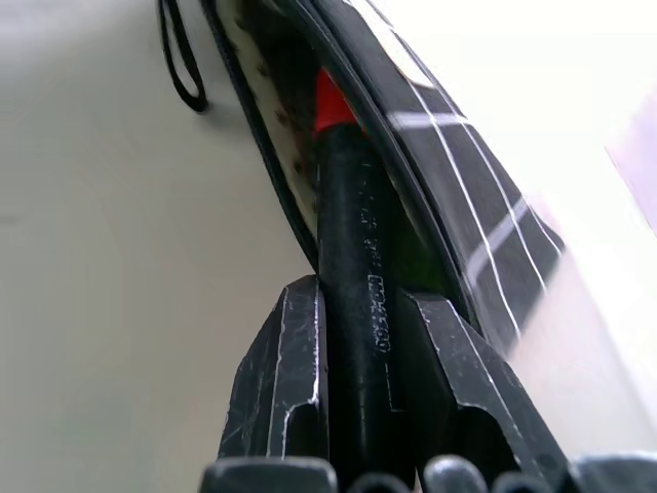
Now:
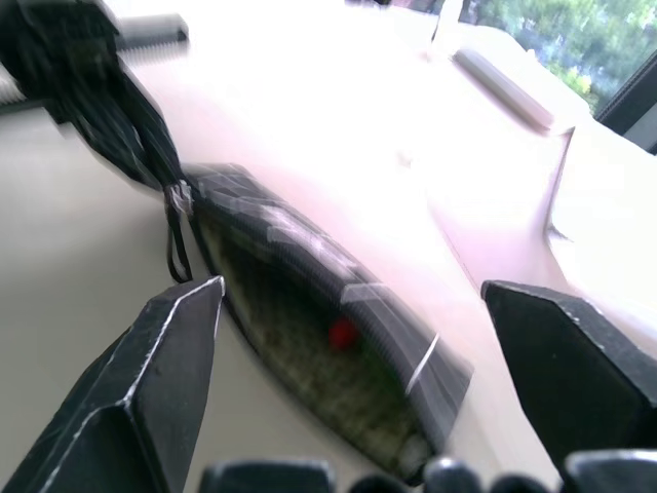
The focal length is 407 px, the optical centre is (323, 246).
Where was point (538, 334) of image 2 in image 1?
on the gripper
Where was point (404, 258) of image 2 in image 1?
[485, 55]
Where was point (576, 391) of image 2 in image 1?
on the gripper
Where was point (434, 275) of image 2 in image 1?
[523, 80]
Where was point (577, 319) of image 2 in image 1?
on the gripper
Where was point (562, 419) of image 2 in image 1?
on the gripper
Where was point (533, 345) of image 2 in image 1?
on the gripper
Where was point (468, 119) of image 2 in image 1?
out of view
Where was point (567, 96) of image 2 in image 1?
out of view
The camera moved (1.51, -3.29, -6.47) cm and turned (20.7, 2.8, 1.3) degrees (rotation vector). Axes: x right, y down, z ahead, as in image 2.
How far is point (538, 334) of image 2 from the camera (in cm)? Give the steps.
Same point in image 1: it moves with the camera, so can't triangulate
Depth by eye ≈ 8.0 cm
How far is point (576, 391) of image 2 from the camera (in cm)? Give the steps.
Same point in image 1: it moves with the camera, so can't triangulate
Depth by eye ≈ 6.8 cm
